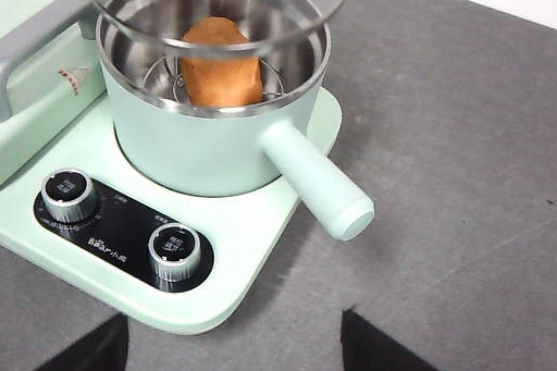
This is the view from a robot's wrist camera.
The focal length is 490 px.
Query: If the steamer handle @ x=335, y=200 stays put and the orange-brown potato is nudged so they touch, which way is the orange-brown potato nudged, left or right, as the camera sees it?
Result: right
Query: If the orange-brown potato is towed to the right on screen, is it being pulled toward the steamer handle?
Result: yes
